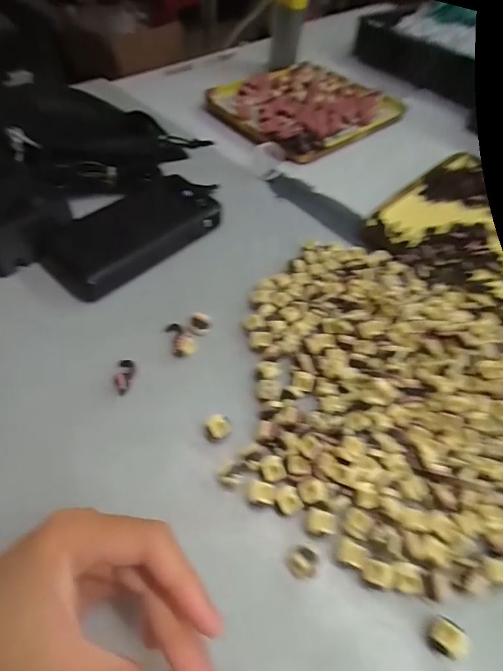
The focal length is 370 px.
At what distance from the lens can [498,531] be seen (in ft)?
0.741

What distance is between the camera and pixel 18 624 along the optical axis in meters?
0.144

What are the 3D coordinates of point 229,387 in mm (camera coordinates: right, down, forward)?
(-16, 39, 277)

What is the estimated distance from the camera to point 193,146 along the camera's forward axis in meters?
0.448

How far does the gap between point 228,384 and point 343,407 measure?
8.5 cm

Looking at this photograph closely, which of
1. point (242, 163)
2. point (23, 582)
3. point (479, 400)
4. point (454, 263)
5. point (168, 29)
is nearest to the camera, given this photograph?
point (23, 582)

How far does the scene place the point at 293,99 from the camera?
516mm

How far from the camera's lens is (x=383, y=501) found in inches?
9.07

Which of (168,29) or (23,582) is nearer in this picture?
(23,582)

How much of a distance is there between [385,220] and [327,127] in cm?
17.8

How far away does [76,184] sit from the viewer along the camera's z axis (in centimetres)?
36.7

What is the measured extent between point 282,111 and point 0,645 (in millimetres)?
566

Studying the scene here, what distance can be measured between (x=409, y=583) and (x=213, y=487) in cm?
12.4

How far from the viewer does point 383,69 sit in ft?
2.244

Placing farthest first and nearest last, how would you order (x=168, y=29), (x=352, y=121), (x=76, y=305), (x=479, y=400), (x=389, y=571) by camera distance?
(x=168, y=29) > (x=352, y=121) > (x=76, y=305) > (x=479, y=400) > (x=389, y=571)

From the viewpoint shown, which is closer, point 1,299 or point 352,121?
point 1,299

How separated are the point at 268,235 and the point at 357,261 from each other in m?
0.099

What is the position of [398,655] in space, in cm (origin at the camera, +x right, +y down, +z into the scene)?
(7.9, 17.2, 19.9)

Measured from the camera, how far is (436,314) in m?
0.321

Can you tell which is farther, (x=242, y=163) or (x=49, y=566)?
(x=242, y=163)

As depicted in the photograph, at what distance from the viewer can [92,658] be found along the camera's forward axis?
0.145 meters

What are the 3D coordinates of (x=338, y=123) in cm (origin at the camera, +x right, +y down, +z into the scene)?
(11.6, -28.4, 49.6)

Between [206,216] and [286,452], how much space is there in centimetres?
23.0
